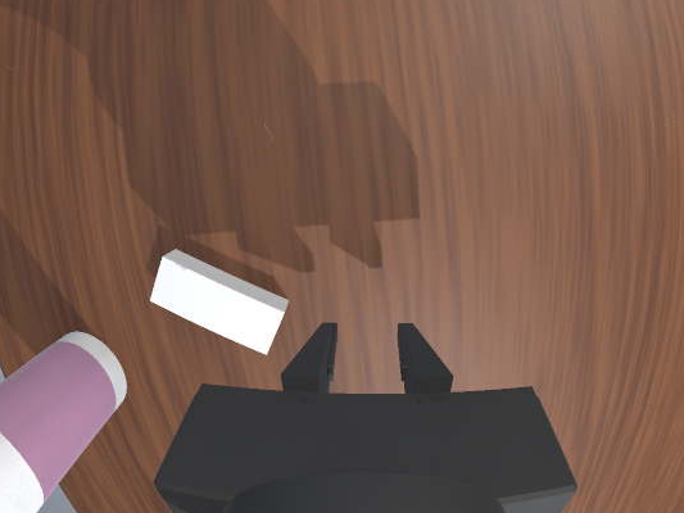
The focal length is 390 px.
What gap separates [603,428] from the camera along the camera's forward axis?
221 millimetres

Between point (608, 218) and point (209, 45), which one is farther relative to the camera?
point (608, 218)

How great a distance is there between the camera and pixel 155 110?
170 millimetres

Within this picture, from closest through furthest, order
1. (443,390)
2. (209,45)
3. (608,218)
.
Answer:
1. (443,390)
2. (209,45)
3. (608,218)

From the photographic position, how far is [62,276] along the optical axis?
189mm

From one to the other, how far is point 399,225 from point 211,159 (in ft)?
0.32

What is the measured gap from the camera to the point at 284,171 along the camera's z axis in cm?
17.8

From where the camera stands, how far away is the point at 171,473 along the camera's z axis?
8.2cm

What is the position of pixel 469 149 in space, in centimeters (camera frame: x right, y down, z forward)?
(6.1, -5.1, 17.6)

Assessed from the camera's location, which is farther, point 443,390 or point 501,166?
point 501,166

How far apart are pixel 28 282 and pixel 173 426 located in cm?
12.9

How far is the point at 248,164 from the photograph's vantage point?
0.18 meters

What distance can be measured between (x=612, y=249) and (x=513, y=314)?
0.07m

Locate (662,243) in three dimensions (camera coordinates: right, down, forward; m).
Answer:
(0.203, -0.006, 0.188)

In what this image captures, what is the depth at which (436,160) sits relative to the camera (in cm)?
17.7

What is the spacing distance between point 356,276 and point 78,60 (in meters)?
0.19

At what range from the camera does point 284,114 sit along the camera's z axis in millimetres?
171
